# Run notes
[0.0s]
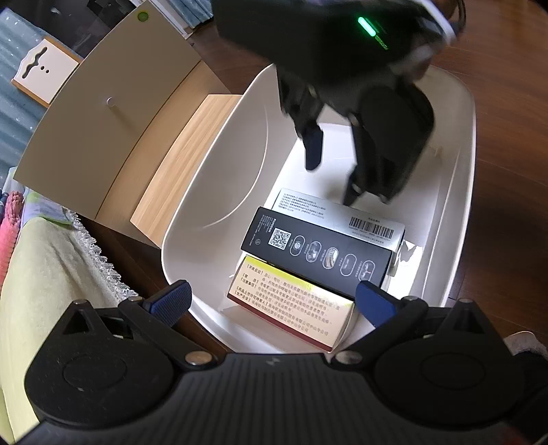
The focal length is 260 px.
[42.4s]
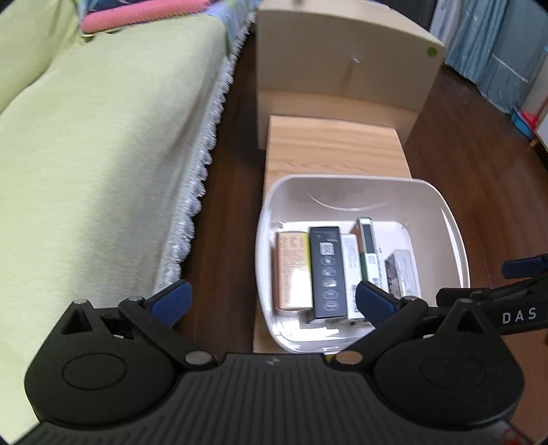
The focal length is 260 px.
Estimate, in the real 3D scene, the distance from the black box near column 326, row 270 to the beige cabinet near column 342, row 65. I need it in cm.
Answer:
40.8 cm
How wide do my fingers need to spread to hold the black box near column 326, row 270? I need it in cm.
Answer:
4.3 cm
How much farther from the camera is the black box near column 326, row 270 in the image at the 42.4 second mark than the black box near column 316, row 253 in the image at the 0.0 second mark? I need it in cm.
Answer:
12.1 cm
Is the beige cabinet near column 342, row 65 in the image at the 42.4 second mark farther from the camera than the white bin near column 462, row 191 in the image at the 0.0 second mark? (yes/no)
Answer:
Yes
